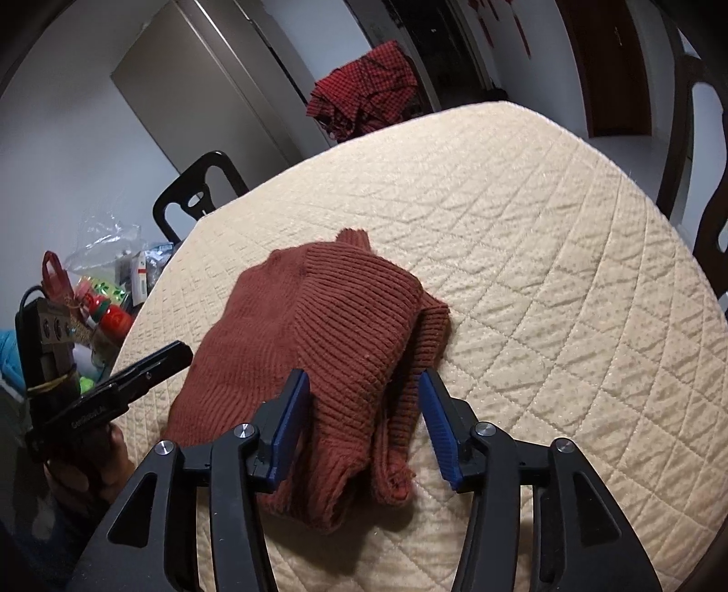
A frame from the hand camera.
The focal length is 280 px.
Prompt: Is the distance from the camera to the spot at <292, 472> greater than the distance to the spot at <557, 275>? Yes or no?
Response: no

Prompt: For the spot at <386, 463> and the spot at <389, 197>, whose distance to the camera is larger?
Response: the spot at <389, 197>

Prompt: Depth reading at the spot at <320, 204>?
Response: 36.3 centimeters

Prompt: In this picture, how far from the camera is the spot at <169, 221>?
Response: 89.0 centimeters

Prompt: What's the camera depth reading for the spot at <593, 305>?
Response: 11.9 centimeters

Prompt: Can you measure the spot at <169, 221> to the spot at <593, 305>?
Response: 123.2 centimeters

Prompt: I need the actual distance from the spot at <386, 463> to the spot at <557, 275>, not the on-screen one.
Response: 14.6 centimeters

